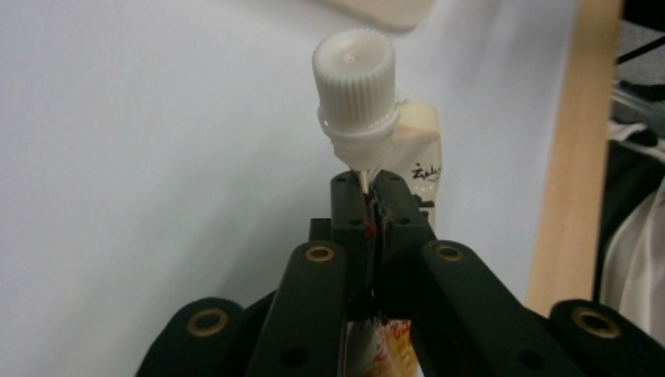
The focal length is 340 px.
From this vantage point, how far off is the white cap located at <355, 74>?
Around 2.8 inches.
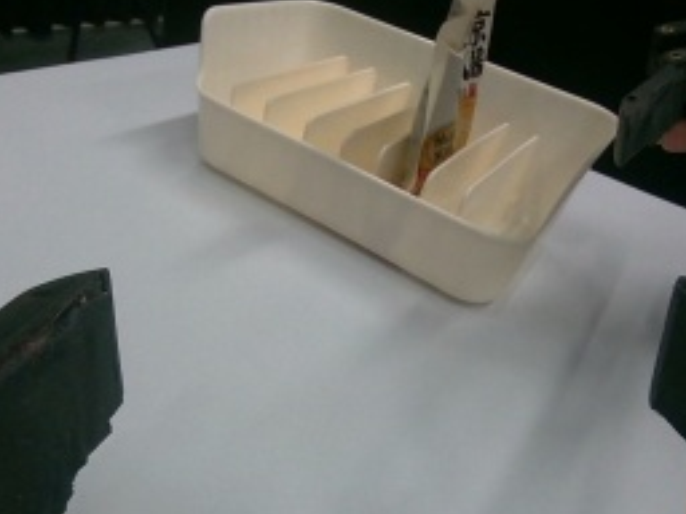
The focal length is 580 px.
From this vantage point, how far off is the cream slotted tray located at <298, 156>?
Around 12.8 inches.
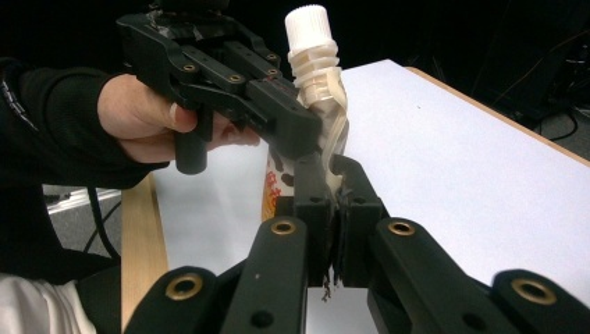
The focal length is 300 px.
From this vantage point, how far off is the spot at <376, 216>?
Around 3.0 inches.
